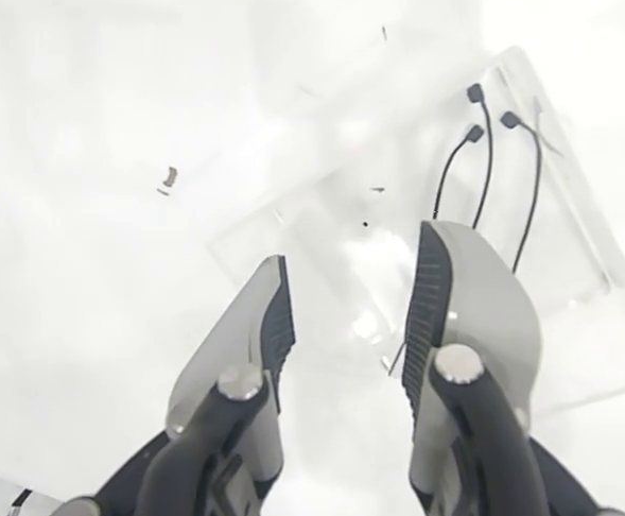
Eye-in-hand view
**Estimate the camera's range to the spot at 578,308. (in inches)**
Somewhere near 6.1in.

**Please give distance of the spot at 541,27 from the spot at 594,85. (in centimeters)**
Somewhere around 2.2cm.

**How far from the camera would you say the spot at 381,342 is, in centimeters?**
Depth: 17.8cm.

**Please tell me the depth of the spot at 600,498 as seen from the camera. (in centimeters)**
Roughly 18.1cm from the viewpoint.

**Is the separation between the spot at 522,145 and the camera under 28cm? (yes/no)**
Yes.

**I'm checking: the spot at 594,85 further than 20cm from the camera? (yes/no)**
No.

